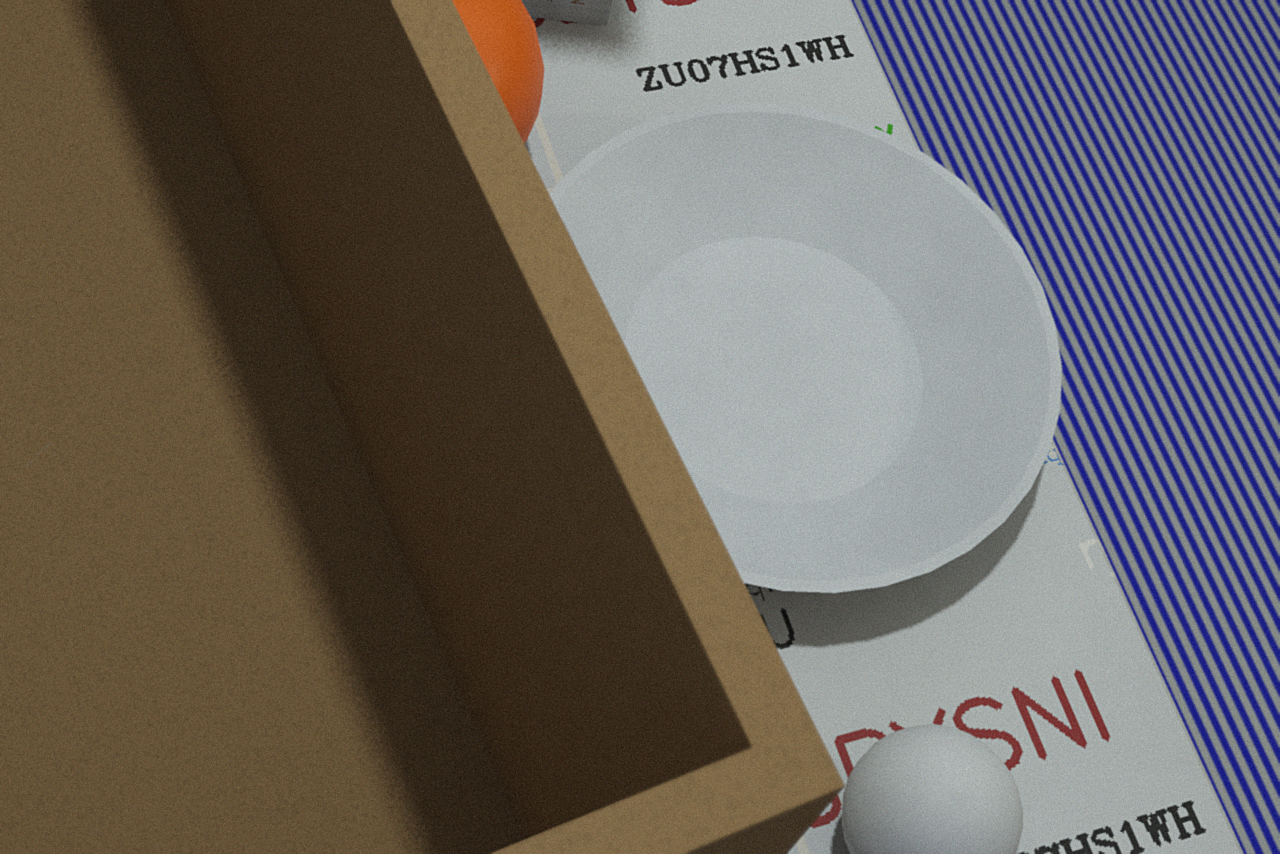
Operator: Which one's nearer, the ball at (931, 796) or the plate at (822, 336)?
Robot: ball
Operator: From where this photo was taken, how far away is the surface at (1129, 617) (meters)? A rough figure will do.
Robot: 0.48
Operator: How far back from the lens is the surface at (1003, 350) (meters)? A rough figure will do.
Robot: 0.49
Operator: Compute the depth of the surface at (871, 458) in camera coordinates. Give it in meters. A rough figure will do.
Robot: 0.48
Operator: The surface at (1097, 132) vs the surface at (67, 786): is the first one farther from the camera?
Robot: yes
